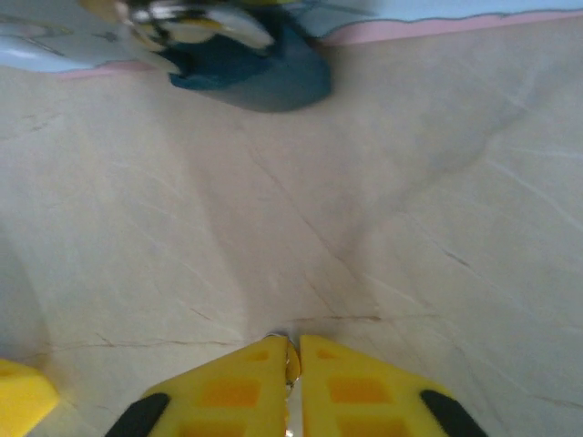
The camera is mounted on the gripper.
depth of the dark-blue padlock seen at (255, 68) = 6 cm
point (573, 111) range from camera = 6 cm
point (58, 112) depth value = 12 cm
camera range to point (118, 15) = 5 cm
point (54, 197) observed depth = 13 cm
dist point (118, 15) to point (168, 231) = 7 cm
